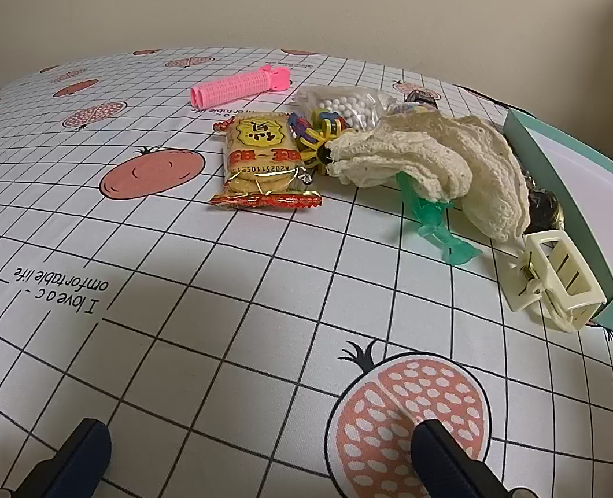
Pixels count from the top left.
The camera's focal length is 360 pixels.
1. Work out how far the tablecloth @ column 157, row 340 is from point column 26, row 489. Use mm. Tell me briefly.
It comes to 73 mm.
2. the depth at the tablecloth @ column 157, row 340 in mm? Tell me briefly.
About 117 mm.
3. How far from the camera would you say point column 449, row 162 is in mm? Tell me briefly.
Point column 449, row 162 sits about 159 mm away.
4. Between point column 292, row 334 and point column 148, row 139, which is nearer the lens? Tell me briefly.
Point column 292, row 334, by the look of it.
